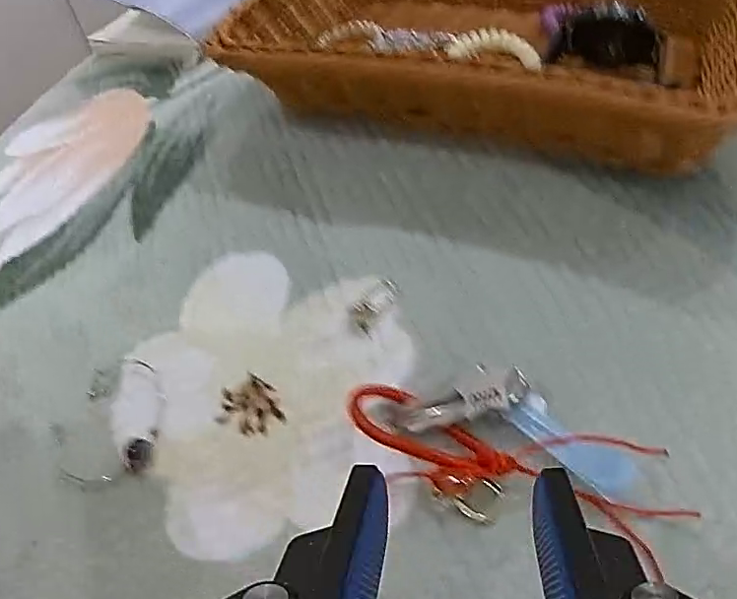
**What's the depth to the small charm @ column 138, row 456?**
229 millimetres

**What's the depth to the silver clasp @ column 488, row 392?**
200 millimetres

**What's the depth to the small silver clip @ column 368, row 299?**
252 millimetres

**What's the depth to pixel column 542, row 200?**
265 millimetres

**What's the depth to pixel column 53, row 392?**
261 millimetres

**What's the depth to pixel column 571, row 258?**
242 millimetres

